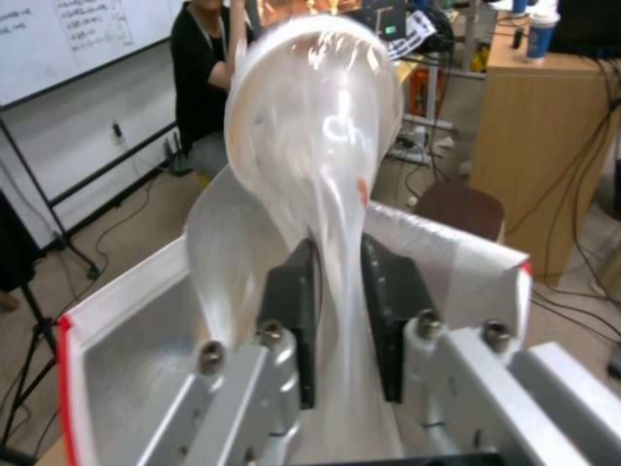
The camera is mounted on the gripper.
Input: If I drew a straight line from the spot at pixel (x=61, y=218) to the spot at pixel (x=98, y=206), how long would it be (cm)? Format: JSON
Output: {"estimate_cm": 22.9}
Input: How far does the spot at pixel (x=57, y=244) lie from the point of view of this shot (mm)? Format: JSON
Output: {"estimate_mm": 2109}
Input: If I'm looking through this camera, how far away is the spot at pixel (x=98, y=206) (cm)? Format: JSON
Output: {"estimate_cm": 228.8}
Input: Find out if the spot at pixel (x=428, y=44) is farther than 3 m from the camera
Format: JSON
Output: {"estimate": false}
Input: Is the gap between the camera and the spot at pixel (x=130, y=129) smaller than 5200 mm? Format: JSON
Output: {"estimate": true}
